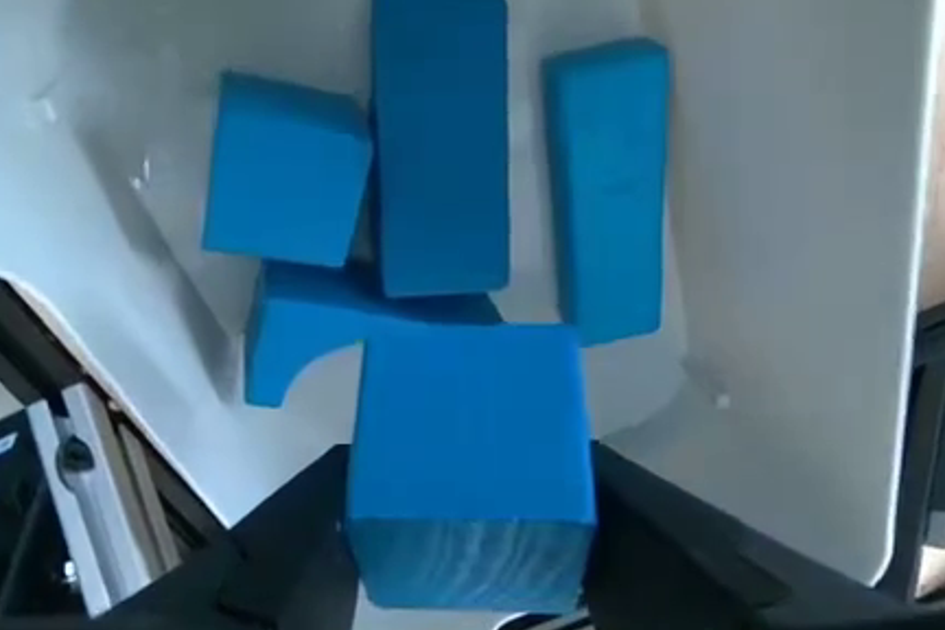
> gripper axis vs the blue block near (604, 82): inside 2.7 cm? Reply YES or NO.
NO
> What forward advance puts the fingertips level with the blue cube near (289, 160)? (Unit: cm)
4.5
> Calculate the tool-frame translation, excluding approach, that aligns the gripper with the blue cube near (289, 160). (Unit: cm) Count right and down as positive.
(-3.2, -4.2)
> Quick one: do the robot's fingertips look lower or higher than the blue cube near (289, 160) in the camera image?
lower
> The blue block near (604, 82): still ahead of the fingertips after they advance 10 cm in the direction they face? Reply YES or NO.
NO
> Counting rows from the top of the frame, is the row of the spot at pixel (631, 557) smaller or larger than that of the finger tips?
larger
